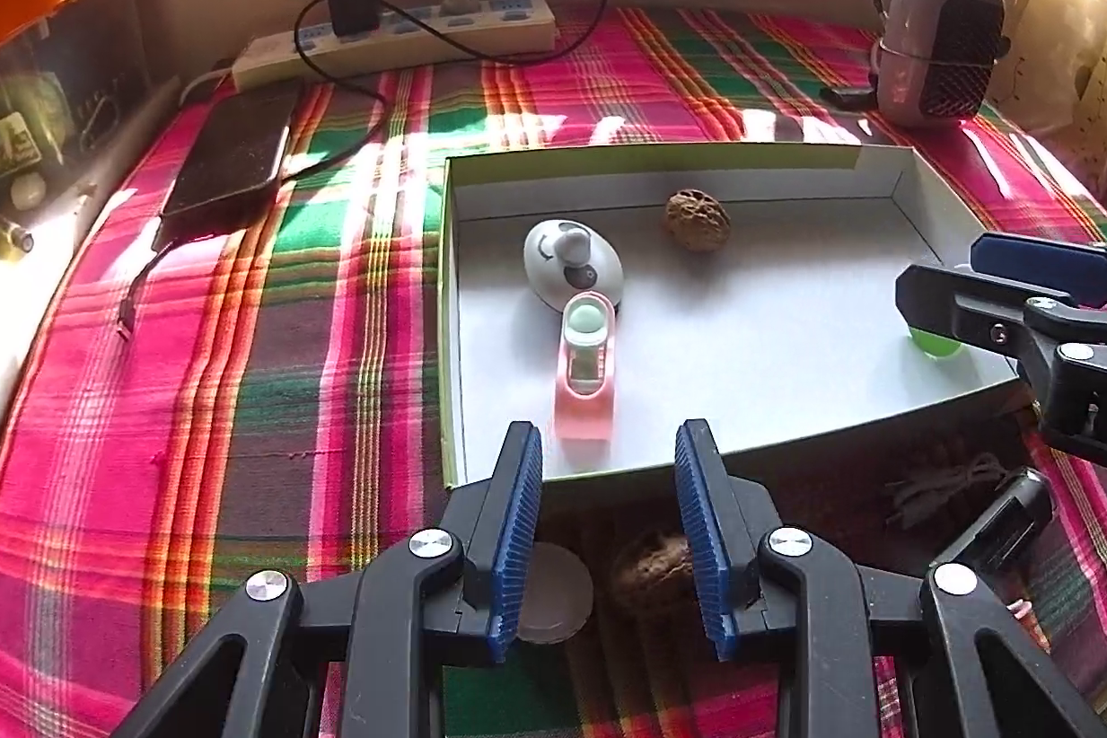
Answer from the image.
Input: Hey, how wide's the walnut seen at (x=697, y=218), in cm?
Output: 2.8 centimeters
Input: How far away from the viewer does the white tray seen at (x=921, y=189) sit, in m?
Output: 0.257 meters
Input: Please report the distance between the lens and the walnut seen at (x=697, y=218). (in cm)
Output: 22.1 centimeters
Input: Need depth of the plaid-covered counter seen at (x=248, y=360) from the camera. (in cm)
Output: 18.6 centimeters
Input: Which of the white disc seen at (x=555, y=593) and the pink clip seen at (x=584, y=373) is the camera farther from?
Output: the pink clip
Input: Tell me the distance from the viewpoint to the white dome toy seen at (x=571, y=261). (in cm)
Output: 20.0 centimeters
